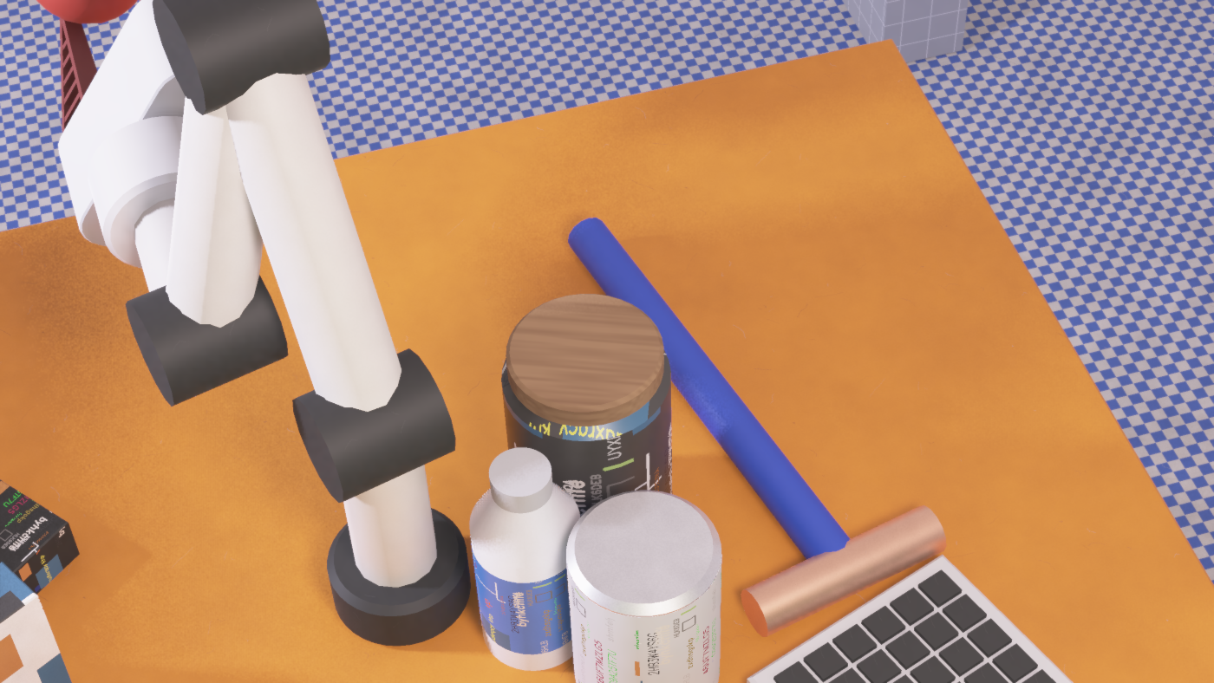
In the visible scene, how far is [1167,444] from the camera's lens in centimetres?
214.8

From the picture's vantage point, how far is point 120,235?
107.5cm

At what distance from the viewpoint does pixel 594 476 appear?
42.09 inches

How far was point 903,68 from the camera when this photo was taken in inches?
55.38

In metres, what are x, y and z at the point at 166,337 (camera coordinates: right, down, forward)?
(-0.207, -0.002, 1.010)

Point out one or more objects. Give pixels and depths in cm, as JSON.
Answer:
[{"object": "hammer", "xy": [764, 465], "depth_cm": 115.8}, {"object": "can", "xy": [645, 591], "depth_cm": 100.1}]

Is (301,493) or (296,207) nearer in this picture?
(296,207)

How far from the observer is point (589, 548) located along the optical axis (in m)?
1.019

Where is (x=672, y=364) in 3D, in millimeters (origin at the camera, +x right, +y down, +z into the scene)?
(37, 13, 1214)

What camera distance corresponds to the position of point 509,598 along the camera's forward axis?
105.8cm

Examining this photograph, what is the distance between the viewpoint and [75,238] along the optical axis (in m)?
1.324

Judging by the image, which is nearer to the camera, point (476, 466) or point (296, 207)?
point (296, 207)

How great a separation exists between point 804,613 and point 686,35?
1569 mm

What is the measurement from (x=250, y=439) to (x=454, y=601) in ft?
0.585

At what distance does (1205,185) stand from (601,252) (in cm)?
131.4

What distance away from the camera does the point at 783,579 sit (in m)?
1.105

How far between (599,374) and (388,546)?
138 millimetres

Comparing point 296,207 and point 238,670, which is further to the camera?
point 238,670
